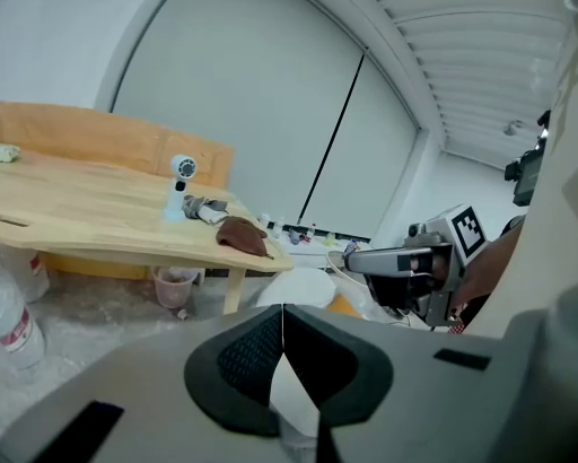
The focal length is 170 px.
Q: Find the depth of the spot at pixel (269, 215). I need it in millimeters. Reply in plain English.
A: The depth is 1530 millimeters.
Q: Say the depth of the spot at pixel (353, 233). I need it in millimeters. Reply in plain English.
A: Around 2376 millimeters.
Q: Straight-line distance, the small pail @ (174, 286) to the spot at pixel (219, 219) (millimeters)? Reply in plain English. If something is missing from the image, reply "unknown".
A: I get 628 millimeters.
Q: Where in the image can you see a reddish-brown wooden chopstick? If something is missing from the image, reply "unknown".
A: unknown
